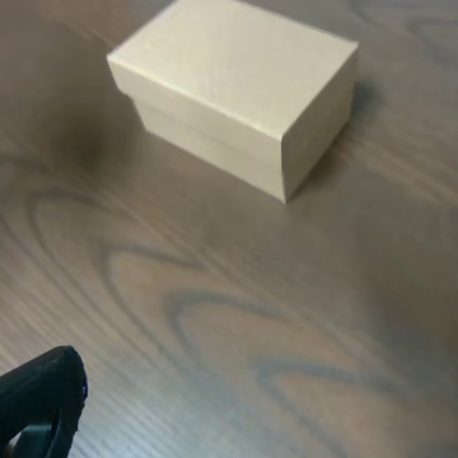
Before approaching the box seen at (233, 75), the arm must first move 5 cm to the left and 4 cm up.
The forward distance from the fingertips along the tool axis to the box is 31 cm.
